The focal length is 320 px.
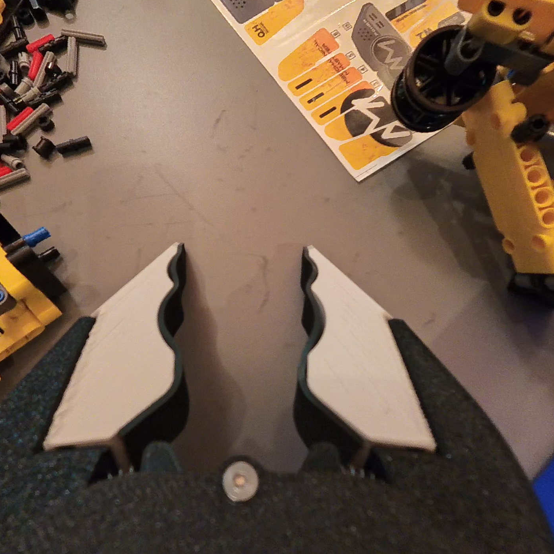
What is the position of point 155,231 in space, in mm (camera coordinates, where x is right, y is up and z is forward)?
(-61, 23, 152)

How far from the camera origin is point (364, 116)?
0.179 m

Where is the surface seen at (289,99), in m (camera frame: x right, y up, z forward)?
(0.005, 0.098, 0.177)

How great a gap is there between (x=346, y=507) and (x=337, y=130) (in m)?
0.171

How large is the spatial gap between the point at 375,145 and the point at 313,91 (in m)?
0.046

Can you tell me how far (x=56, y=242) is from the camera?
0.473 feet

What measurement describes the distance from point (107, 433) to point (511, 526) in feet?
0.232

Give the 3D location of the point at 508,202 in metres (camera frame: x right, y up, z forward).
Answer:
(0.090, 0.030, 0.136)

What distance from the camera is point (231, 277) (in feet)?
0.495

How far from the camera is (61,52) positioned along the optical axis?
168 millimetres

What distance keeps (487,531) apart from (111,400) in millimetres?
71

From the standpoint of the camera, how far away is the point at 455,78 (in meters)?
0.125

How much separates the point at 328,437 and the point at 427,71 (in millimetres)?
133

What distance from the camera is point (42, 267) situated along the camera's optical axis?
0.111 meters

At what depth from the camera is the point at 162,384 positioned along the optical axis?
70 mm

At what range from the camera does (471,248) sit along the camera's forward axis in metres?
0.168

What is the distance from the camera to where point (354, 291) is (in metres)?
0.105

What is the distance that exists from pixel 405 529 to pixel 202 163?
0.526 feet
